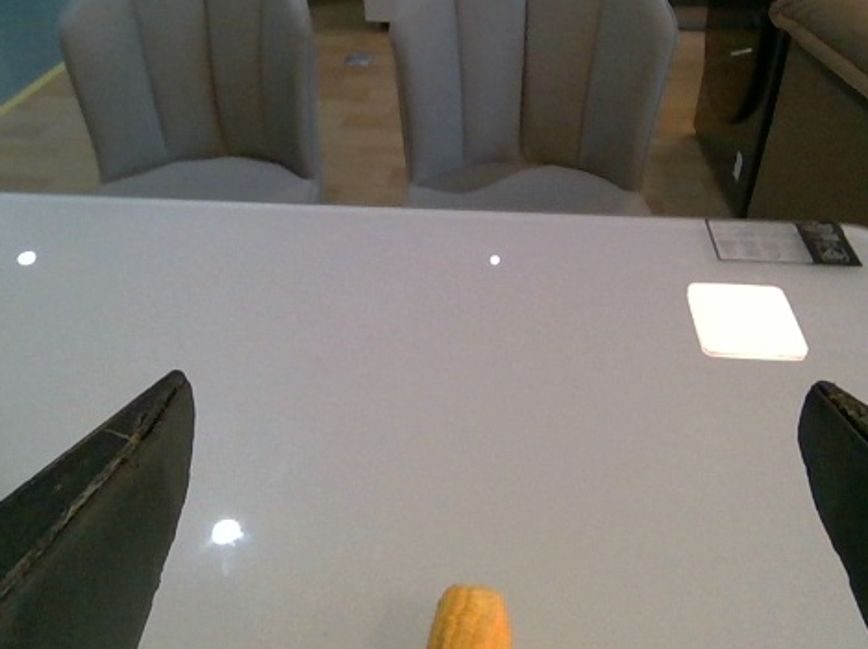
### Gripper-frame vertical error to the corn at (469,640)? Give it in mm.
In the end effector's frame, the vertical correction needed to align with the corn at (469,640) is 275 mm down.

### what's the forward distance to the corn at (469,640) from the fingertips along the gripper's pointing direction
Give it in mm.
Along the gripper's pointing direction, the corn at (469,640) lies ahead of the fingertips by 132 mm.

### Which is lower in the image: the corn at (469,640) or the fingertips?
In the image, the corn at (469,640) appears lower than the fingertips.

